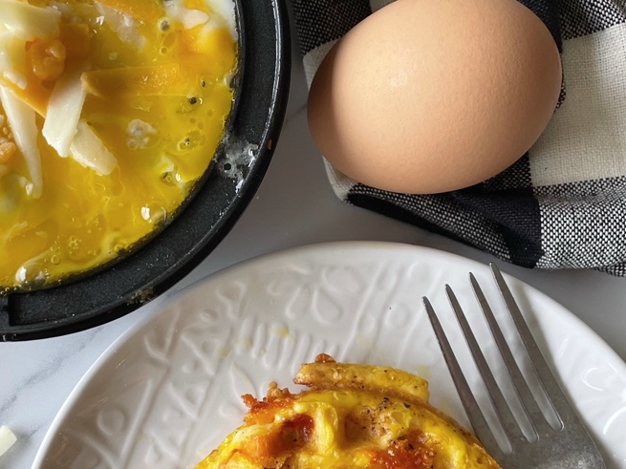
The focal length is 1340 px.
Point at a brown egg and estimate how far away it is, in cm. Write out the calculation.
Position in the image: (435, 90)
Edge pixels: (313, 136), (554, 47)
Span in pixels = sqrt((554 - 313)**2 + (136 - 47)**2) = 257 px
Physical span ~ 5.4 cm
Distance from the camera = focal length * physical span / span in pixels = 1340 * 5.4 / 257 = 28.2 cm
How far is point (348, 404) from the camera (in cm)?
29.6
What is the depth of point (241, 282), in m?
0.313
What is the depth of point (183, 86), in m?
0.282
